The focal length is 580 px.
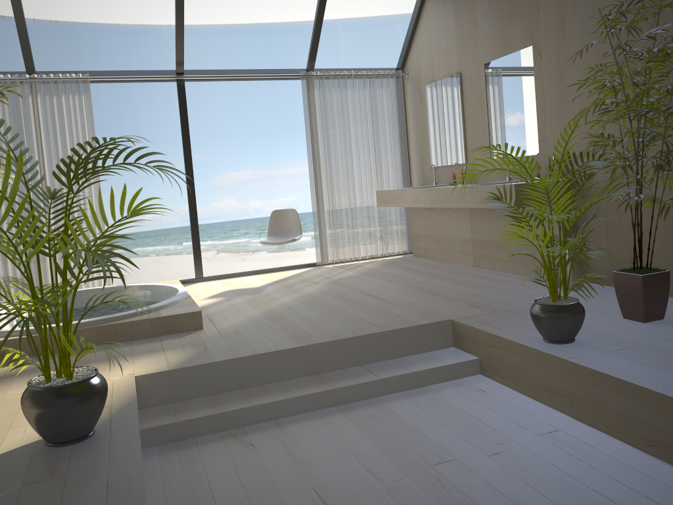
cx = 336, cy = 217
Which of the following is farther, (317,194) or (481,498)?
(317,194)

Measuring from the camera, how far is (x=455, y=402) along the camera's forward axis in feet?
9.61

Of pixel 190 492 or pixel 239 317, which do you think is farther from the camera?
pixel 239 317

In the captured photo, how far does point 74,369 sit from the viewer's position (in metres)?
2.27

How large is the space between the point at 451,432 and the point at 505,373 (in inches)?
25.0

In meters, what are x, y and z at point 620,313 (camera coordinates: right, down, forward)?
(1.64, 0.55, 3.36)

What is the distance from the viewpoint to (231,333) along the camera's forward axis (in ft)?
12.0

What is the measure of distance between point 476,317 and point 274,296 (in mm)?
1871

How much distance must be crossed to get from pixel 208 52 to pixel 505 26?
489 inches

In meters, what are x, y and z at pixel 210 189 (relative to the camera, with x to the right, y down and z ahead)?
(-3.48, -0.77, 16.06)

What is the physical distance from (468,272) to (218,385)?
111 inches

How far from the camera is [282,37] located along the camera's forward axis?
1628cm

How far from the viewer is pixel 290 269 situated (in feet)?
20.6

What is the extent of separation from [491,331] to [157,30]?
1467 cm

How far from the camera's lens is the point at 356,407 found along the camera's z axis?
117 inches

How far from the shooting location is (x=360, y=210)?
21.2 feet

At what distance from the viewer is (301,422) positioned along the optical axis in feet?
9.29

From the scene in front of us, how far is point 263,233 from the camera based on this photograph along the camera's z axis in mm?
16426

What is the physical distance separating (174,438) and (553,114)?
3.50 meters

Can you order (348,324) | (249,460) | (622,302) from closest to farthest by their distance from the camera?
(249,460) → (622,302) → (348,324)

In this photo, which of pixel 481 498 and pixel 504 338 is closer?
pixel 481 498

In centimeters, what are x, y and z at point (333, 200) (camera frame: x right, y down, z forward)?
(-3, -19, 633)

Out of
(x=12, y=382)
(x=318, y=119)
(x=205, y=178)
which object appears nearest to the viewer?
(x=12, y=382)
